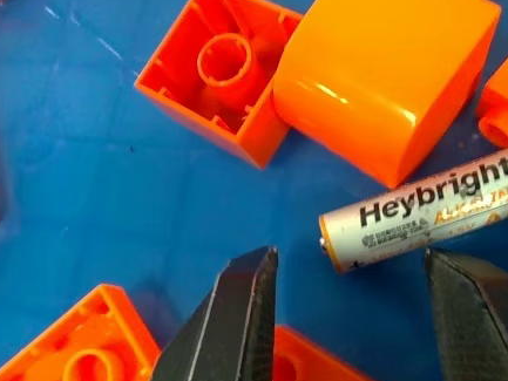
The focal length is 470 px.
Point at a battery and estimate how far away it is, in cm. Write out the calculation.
Position in the image: (439, 208)
Edges: (427, 178), (448, 239)
Size in the image = √((448 - 427)² + (239 - 178)²) = 65 px
True size ≈ 1.4 cm
Depth = focal length · true size / size in the image = 470 · 1.4 / 65 = 10.1 cm
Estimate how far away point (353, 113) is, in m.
0.094
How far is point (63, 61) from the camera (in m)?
0.150
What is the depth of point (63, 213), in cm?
13.4
